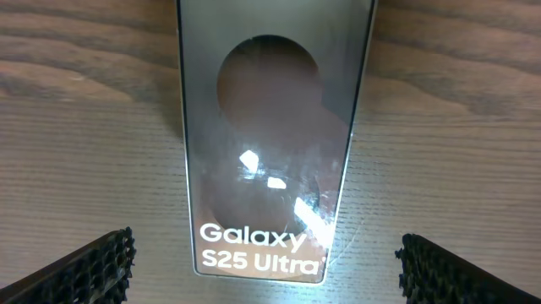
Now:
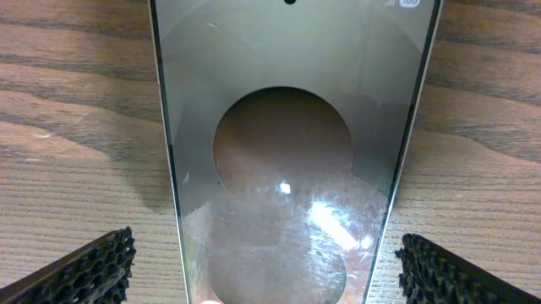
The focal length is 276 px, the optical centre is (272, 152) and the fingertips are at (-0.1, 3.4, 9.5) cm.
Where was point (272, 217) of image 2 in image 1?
[262, 145]
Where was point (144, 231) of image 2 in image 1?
[156, 165]
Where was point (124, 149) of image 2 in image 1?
[145, 91]
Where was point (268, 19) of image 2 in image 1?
out of view
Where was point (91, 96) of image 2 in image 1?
[121, 45]
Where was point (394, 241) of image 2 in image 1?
[358, 172]
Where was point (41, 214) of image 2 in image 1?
[69, 150]
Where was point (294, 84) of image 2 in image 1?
[278, 32]
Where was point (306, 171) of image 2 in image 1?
[288, 104]
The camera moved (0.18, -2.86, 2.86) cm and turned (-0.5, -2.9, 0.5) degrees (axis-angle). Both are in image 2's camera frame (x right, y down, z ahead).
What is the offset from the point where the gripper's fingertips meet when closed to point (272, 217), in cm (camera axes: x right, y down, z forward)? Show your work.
Match in image 1: (262, 145)
Lens distortion: small
With the camera's turn undone = (262, 145) rotated by (0.5, 2.9, -0.5) degrees = (276, 143)
Disparity in y = 143 - 217 = -74 px
Pixels from centre = 143 - 152 = -9 px
Depth = (focal length · move down - pixels from centre · move ahead) / disparity = (276 · (-2.86) - (-9) · 2.86) / (-74) = (-789.36 - (-25.74)) / (-74) = -763.62 / (-74) = 10.3 cm
Right of the camera = (x - centre x) · depth / focal length = (272 - 272) · 10.3 / 276 = 0.0 cm
Down from the camera = (y - centre y) · depth / focal length = (217 - 152) · 10.3 / 276 = 2.4 cm
From the fingertips = (right, down, depth) - fingertips = (0.0, 2.4, 10.3) - (-0.1, 3.4, 9.5) = (0.1, -1.0, 0.8) cm
Between the fingers? maybe
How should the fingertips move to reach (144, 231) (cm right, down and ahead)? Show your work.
Match in image 1: (156, 165)
Lens distortion: small
With the camera's turn undone = (156, 165) rotated by (0.5, 2.9, -0.5) degrees = (172, 163)
Disparity in y = 163 - 231 = -68 px
Pixels from centre = 163 - 152 = 11 px
Depth = (focal length · move down - pixels from centre · move ahead) / disparity = (276 · (-2.86) - 11 · 2.86) / (-68) = (-789.36 - 31.46) / (-68) = -820.82 / (-68) = 12.1 cm
Right of the camera = (x - centre x) · depth / focal length = (144 - 272) · 12.1 / 276 = -5.6 cm
Down from the camera = (y - centre y) · depth / focal length = (231 - 152) · 12.1 / 276 = 3.5 cm
From the fingertips = (right, down, depth) - fingertips = (-5.6, 3.5, 12.1) - (-0.1, 3.4, 9.5) = (-5.5, 0.1, 2.6) cm
Between the fingers? no
